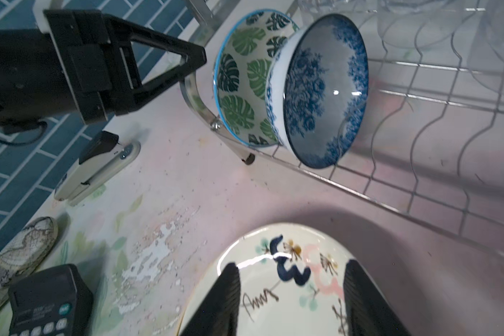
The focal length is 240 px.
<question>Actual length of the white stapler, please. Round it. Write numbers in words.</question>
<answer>Fourteen centimetres.</answer>
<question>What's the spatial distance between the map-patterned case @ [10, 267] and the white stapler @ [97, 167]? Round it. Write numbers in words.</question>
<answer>Seventeen centimetres.</answer>
